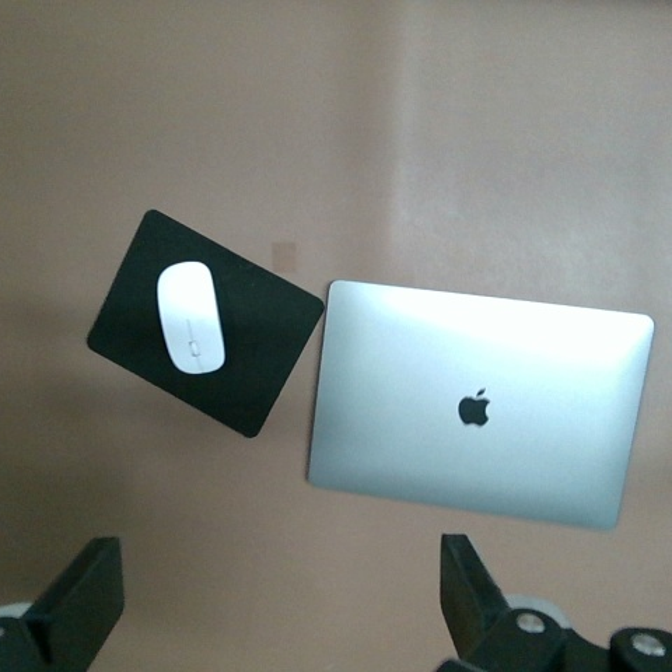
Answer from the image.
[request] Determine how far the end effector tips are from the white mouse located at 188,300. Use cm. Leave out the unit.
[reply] 39.9
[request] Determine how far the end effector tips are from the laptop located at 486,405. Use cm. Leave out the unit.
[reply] 39.6
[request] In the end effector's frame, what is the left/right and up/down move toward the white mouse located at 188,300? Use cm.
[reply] 11.7 to the left, 7.1 up
